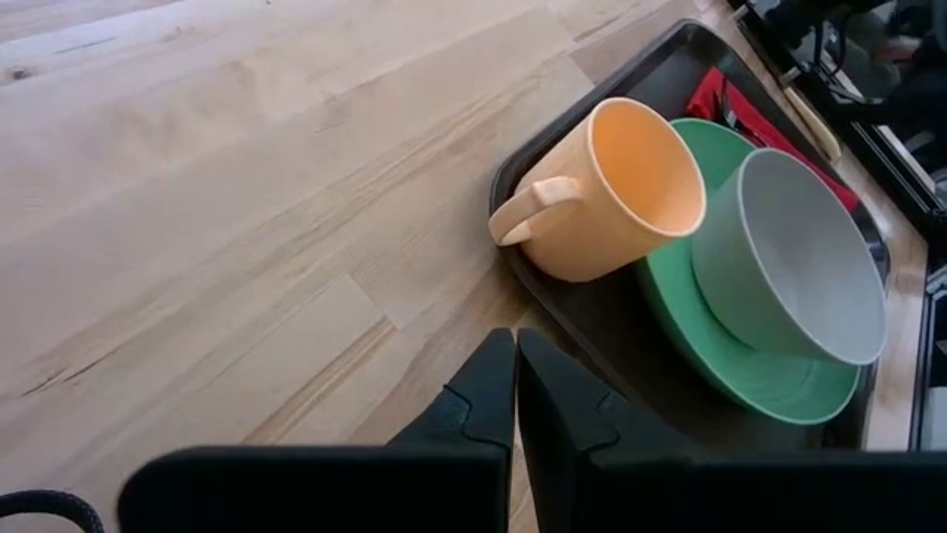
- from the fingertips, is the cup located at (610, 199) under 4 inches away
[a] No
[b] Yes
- [a]
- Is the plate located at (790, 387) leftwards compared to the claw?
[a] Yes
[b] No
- [b]
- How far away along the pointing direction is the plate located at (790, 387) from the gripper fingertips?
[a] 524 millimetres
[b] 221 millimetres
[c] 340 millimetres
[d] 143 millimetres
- [b]
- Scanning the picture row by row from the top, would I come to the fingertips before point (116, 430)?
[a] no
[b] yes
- [b]
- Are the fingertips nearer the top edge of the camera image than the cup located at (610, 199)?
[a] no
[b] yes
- [a]
